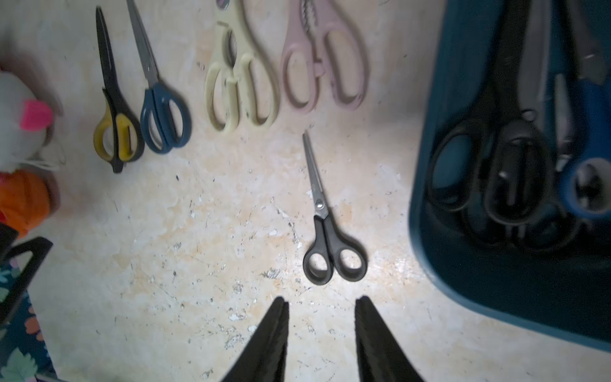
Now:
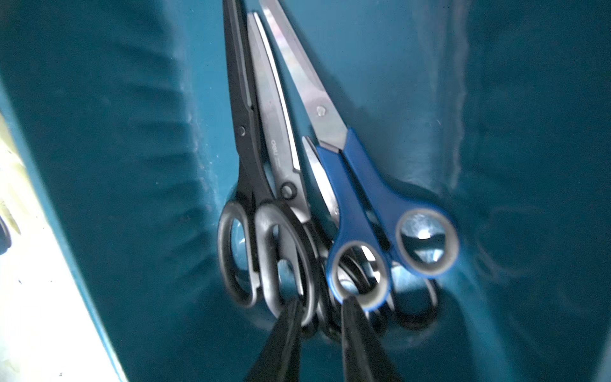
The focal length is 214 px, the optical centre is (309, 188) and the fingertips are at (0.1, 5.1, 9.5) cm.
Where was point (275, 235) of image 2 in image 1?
[509, 148]
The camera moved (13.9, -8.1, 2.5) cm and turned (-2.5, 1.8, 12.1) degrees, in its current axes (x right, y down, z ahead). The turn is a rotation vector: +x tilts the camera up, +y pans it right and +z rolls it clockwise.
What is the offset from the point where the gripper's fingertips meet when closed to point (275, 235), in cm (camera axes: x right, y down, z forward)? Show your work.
In image 1: (509, 148)
Lens distortion: small
Corrected for the turn = (509, 148) rotated by (2.5, -1.8, -12.1) degrees = (486, 100)
Parallax in x = 486 - 275 = 211 px
Pixels from centre = 486 - 309 = 177 px
Depth = (focal length * move right - pixels from centre * move ahead) / parallax = (214 * 13.9 - 177 * 2.5) / 211 = (2974.6 - 442.5) / 211 = 2532.1 / 211 = 12.0 cm
Right of the camera = (x - centre x) * depth / focal length = (275 - 309) * 12.0 / 214 = -1.9 cm
Down from the camera = (y - centre y) * depth / focal length = (235 - 188) * 12.0 / 214 = 2.6 cm
Offset = (right, down, depth) - fingertips = (-1.9, 2.6, 12.0) - (0.1, 5.1, 9.5) = (-2.0, -2.5, 2.5) cm
Is that point where the fingertips would close? no
